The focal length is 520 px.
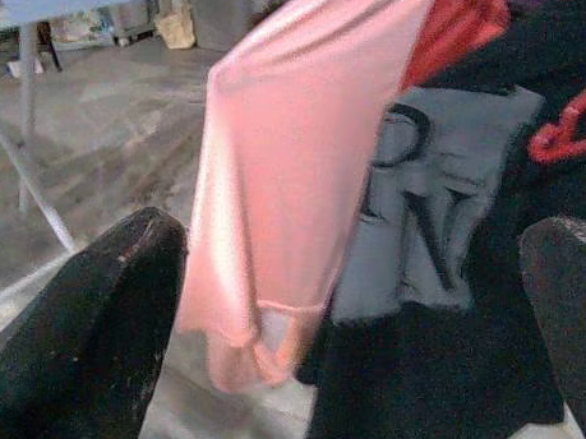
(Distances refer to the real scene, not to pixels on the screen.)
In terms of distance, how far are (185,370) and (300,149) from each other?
57.8 cm

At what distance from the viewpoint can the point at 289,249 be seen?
0.641 meters

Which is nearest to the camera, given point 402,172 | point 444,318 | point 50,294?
point 50,294

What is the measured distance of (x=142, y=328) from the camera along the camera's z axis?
8.0 cm

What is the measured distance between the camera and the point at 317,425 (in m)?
0.650

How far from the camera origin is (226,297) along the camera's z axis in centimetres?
63.7

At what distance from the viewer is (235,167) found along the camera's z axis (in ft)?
1.891

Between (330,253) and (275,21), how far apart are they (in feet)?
0.967

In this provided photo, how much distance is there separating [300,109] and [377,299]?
0.754ft

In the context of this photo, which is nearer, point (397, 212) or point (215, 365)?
point (397, 212)

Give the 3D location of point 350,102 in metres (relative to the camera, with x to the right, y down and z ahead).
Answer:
(0.069, -0.139, 0.609)

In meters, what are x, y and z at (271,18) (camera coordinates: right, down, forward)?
(-0.022, -0.213, 0.538)

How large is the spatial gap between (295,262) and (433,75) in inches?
11.62

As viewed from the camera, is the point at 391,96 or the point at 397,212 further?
the point at 391,96

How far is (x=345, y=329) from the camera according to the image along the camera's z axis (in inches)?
22.84

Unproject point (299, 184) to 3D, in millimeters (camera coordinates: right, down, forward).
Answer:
(9, -42, 621)

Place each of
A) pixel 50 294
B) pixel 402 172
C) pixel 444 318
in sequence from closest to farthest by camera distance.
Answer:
pixel 50 294 < pixel 402 172 < pixel 444 318

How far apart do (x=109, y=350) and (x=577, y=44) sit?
0.496 metres

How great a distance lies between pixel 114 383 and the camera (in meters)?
0.072

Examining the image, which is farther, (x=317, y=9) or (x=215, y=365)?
(x=215, y=365)

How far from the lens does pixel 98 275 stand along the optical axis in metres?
0.070

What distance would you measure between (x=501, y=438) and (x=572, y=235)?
0.782m

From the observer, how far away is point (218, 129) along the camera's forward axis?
0.554 m
